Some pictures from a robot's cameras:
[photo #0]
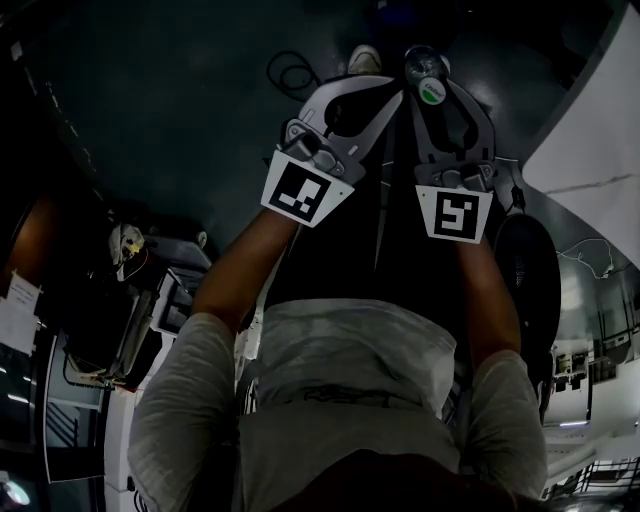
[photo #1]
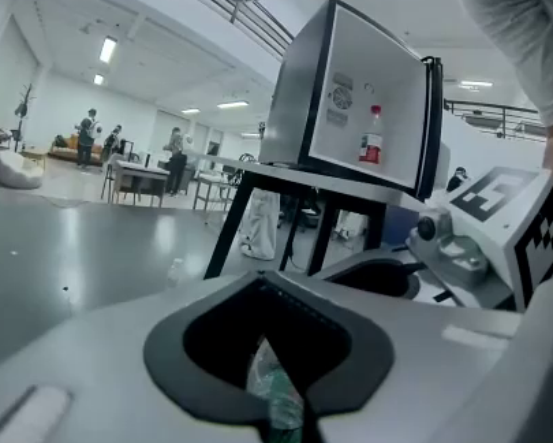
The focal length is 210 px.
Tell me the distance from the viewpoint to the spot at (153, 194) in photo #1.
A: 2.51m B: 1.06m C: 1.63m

A: 2.51m

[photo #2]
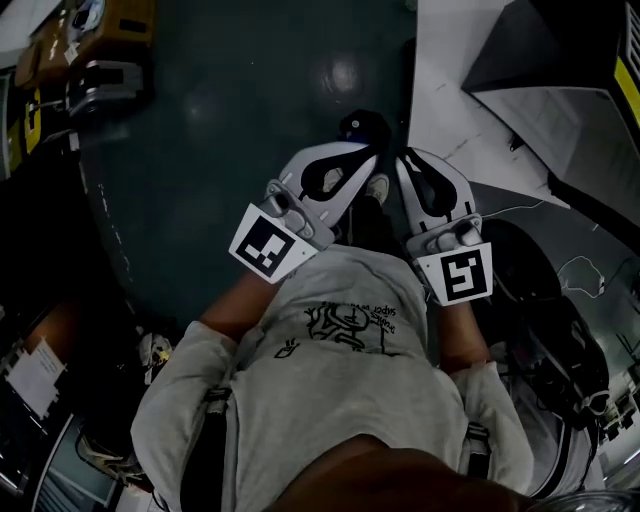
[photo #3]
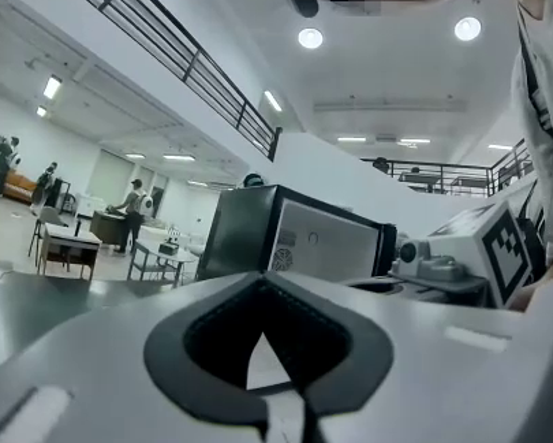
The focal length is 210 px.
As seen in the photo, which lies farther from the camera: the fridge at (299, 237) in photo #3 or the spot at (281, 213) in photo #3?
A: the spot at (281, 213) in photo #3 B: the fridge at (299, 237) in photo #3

B: the fridge at (299, 237) in photo #3

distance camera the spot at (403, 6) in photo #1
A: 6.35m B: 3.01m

B: 3.01m

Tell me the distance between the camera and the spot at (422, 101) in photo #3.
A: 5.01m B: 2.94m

A: 5.01m

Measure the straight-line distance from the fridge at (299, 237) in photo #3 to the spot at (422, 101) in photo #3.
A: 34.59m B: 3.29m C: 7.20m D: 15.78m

C: 7.20m

